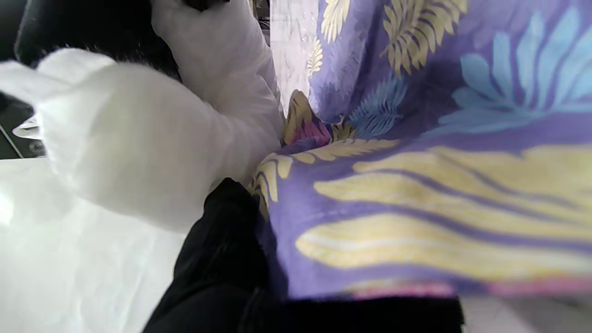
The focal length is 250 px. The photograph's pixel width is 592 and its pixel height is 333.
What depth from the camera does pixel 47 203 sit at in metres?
0.74

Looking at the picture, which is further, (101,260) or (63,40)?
(101,260)

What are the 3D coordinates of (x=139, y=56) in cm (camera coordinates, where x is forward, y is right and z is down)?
(15.2, -9.2, -7.3)

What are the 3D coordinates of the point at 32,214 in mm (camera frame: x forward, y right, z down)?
(714, -741, 108)

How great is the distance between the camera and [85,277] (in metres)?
0.64

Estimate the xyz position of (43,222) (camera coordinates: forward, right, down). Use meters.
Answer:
(0.704, -0.699, 0.129)

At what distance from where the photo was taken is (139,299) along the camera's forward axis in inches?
24.20

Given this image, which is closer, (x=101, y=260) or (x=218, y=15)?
(x=218, y=15)

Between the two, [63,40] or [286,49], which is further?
[286,49]

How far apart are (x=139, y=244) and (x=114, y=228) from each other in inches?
3.90

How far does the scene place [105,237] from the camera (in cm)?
69.7

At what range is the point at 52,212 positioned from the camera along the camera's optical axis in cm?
72.5

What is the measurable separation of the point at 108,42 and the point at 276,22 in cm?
59.1

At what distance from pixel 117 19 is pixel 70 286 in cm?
75.0

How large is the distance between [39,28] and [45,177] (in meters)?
0.91

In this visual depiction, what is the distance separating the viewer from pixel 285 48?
1.895 feet

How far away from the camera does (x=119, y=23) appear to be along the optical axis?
14.7 cm

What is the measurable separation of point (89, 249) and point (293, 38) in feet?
2.44

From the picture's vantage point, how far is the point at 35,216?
0.71 metres

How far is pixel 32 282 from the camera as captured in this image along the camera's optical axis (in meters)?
0.61

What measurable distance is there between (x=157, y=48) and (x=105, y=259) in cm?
71.2
